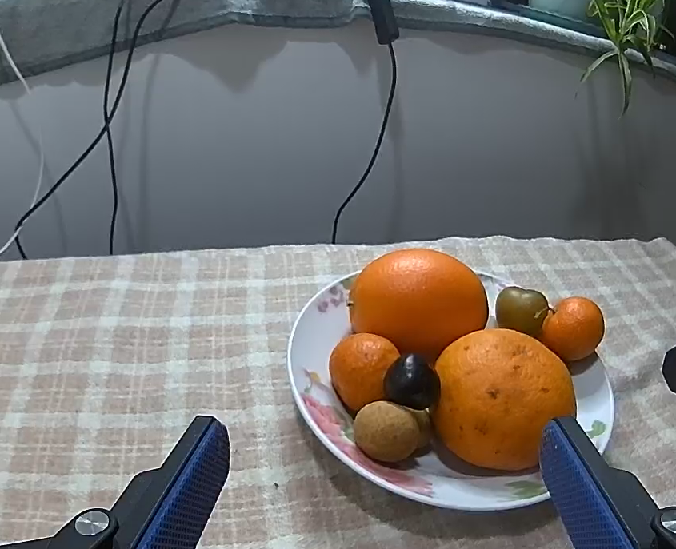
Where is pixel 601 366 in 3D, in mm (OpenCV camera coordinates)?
(152, 53, 253)

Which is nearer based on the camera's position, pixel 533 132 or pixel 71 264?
pixel 71 264

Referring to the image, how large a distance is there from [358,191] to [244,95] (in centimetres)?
16.7

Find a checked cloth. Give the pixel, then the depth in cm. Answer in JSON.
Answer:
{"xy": [34, 367], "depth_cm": 25.1}

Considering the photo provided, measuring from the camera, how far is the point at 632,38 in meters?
0.367

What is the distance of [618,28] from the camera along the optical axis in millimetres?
385

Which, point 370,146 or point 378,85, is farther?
point 370,146

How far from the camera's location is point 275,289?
0.337 m

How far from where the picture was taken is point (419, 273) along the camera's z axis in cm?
24.8

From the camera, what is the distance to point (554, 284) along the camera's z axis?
1.243ft

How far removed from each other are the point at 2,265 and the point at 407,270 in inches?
12.28

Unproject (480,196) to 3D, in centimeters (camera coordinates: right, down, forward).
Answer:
(17.2, -9.6, 57.6)

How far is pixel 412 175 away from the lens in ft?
1.787

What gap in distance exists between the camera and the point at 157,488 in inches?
3.36

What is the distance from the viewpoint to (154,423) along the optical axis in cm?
23.5

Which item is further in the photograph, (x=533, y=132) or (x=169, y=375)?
(x=533, y=132)

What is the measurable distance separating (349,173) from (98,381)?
0.355m

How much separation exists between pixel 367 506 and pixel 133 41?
0.403 meters
